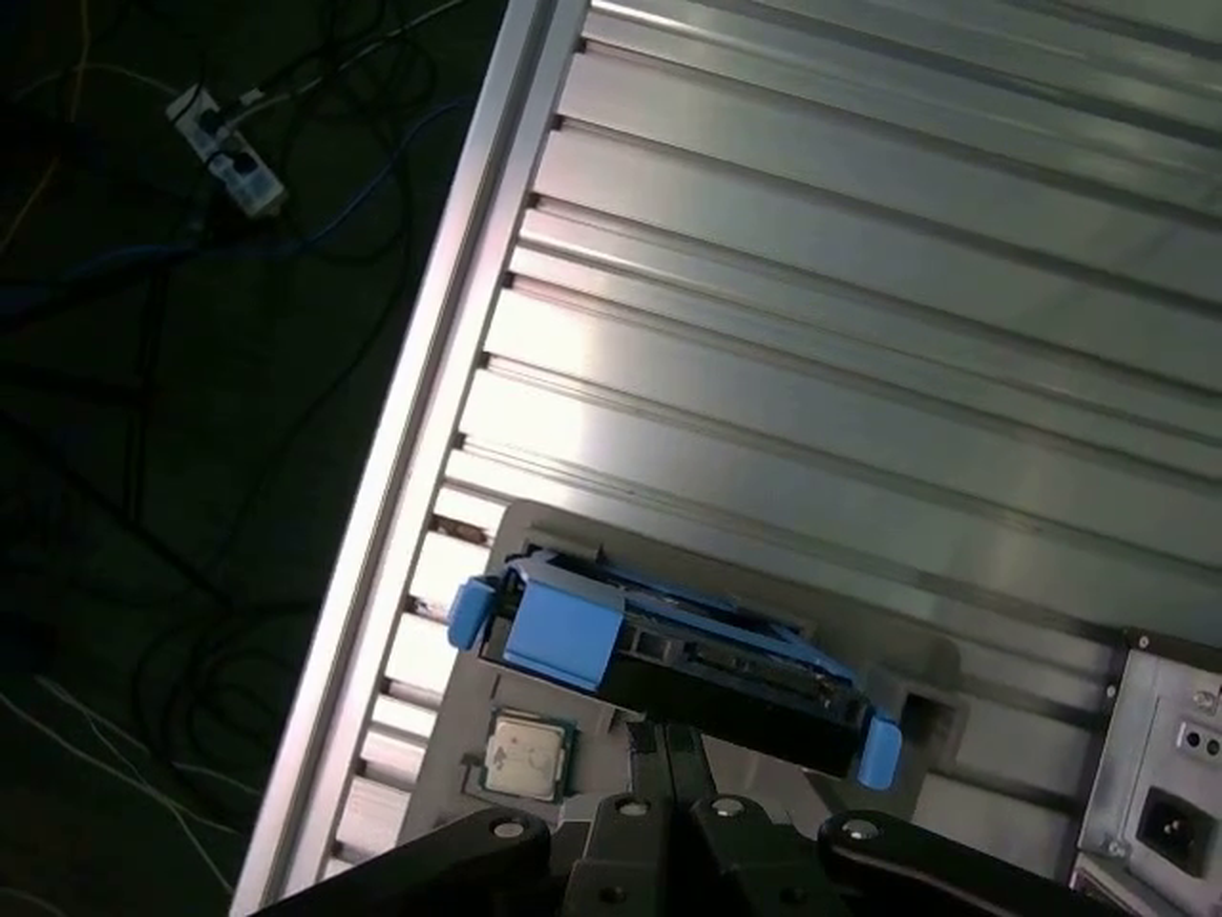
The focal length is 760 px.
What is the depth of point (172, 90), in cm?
119.9
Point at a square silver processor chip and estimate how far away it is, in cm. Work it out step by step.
Position in the image: (527, 749)
Endpoints: (486, 749), (566, 763)
Span in the image = sqrt((566 - 486)^2 + (763 - 749)^2) = 81 px
True span ≈ 3.6 cm
Depth = focal length * true span / span in the image = 760 * 3.6 / 81 = 33.8 cm
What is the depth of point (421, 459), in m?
0.35
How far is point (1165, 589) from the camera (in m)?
0.34
